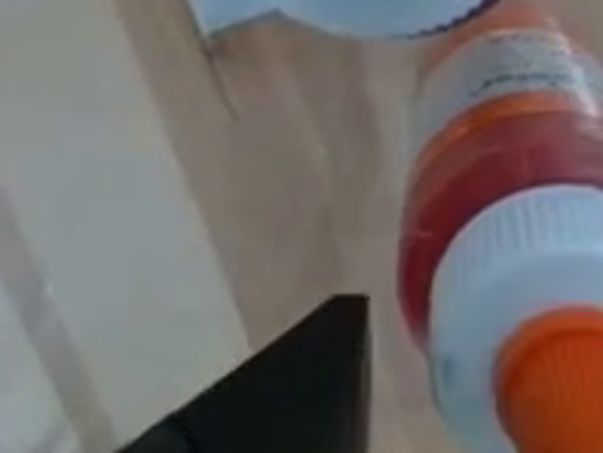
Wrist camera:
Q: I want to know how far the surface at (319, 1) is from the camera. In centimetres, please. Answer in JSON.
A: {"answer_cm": 8.1}
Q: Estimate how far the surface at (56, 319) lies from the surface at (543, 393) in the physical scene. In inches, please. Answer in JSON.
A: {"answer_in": 5.9}
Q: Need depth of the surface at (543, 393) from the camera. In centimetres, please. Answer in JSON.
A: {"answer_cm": 8.4}
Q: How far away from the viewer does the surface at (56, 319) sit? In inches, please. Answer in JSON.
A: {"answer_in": 8.5}
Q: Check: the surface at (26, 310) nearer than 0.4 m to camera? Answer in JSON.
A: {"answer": true}
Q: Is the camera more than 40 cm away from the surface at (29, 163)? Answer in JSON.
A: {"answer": false}
